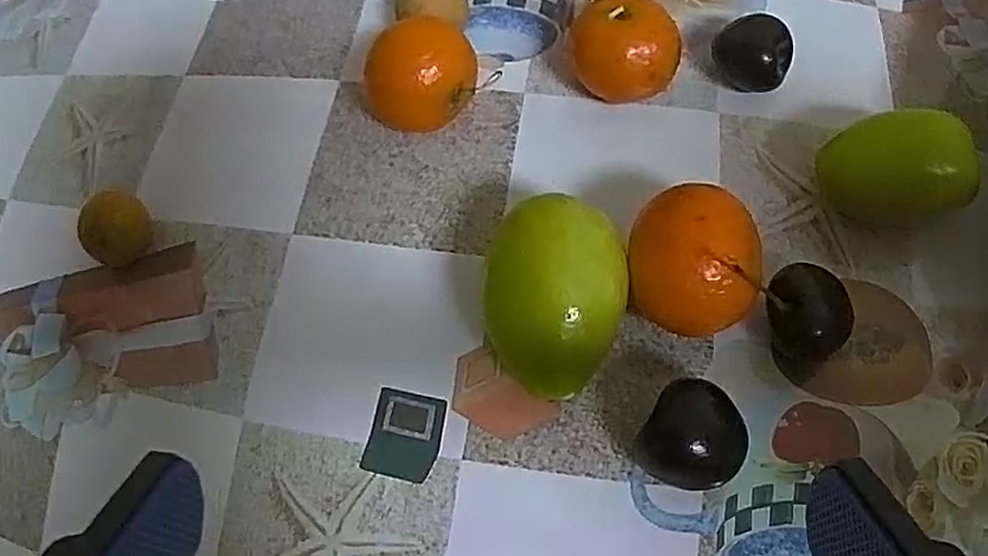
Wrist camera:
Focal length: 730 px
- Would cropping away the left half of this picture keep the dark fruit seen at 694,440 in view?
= yes
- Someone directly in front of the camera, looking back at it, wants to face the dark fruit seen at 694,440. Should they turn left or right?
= left
